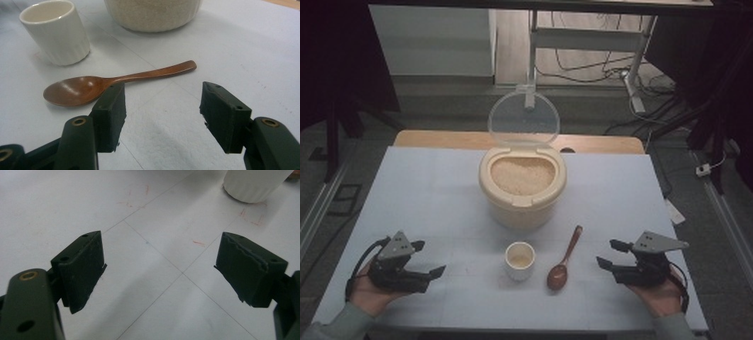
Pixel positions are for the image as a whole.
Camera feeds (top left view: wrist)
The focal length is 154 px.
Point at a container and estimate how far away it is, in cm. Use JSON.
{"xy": [152, 13], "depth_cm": 21.6}
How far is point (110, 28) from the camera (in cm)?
28.0
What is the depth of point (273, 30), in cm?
25.2
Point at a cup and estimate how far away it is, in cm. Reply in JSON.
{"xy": [57, 32], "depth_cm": 17.8}
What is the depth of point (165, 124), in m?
0.16
